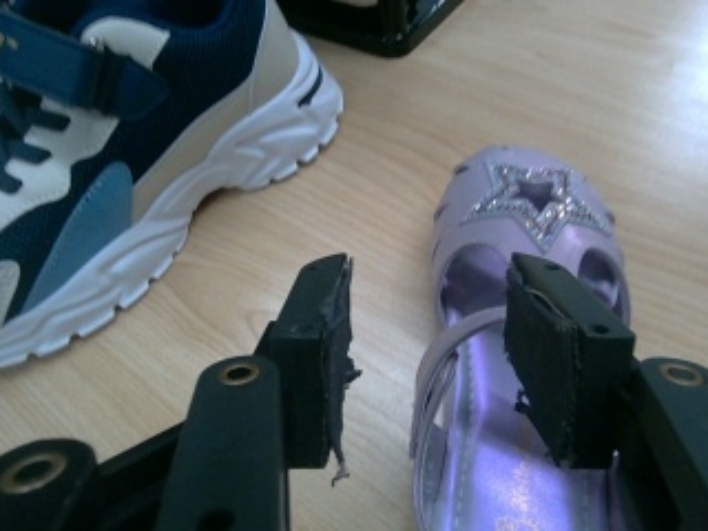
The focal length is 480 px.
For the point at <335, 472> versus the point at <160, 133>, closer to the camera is the point at <335, 472>.
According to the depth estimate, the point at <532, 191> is 6.4 inches from the camera.
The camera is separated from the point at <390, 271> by 8.2 inches.
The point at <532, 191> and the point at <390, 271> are 2.8 inches apart.
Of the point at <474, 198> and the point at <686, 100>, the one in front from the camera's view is the point at <474, 198>.
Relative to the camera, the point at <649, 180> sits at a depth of 8.6 inches.
